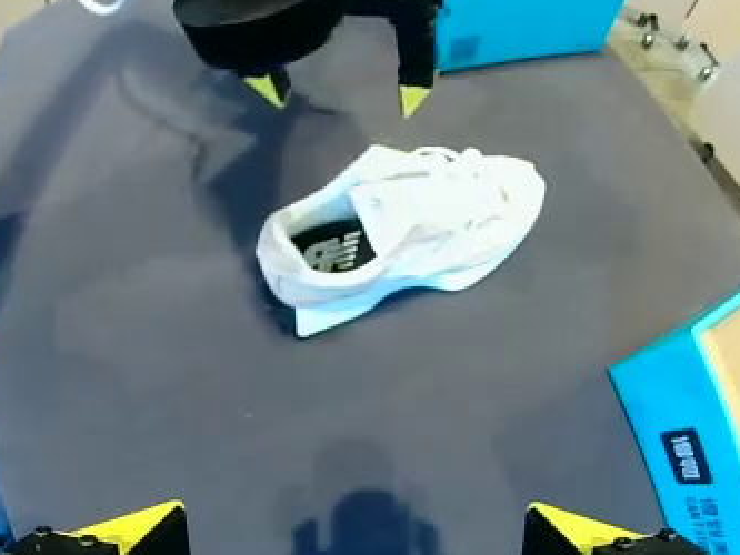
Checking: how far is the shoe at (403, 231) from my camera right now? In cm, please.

I'd say 34.8 centimetres.

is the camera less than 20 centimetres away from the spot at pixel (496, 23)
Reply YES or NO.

NO

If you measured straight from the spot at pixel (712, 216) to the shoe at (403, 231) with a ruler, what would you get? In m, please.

Just about 0.471 metres.

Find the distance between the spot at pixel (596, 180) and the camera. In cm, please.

Somewhere near 51.3 centimetres.

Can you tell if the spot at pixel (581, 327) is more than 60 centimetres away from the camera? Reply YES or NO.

NO

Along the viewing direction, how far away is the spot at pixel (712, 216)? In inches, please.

Its depth is about 20.1 inches.

